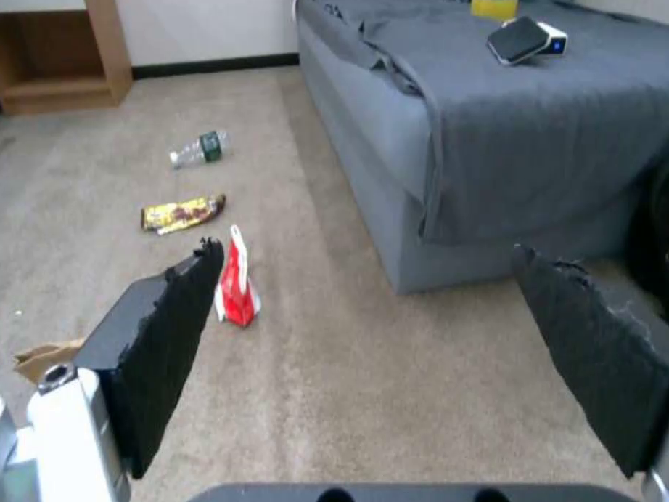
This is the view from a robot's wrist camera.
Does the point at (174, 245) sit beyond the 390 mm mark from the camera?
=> Yes.
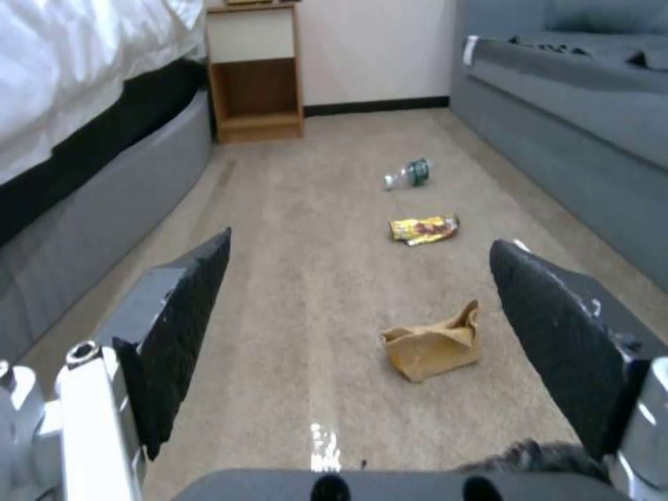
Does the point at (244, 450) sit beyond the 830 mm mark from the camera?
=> No.
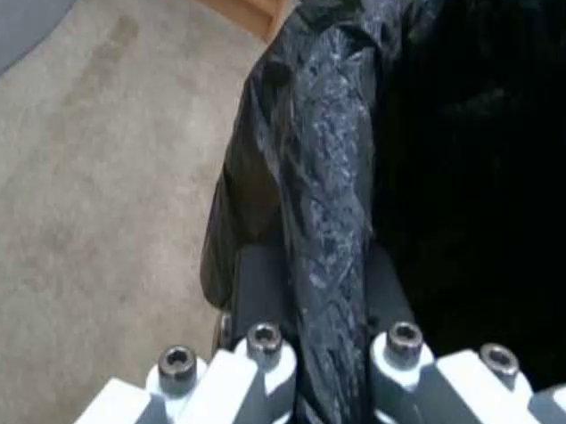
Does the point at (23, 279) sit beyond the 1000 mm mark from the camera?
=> No.
